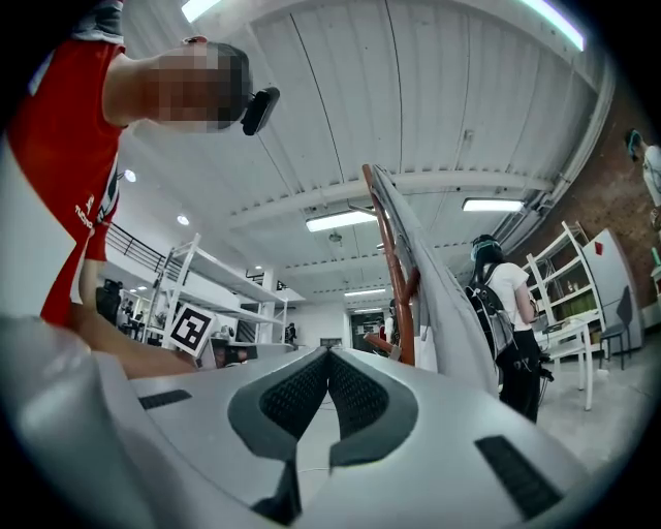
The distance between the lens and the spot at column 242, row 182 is 1.70 meters.
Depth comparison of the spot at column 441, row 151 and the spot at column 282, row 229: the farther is the spot at column 282, row 229.
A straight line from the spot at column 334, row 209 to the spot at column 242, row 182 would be 1.29 meters long.
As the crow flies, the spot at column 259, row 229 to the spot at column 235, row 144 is 1.43 meters.
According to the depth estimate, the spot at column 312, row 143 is 1.37 meters from the camera.
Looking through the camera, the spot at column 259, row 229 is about 2.50 meters away.
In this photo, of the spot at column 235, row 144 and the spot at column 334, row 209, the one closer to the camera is the spot at column 235, row 144.
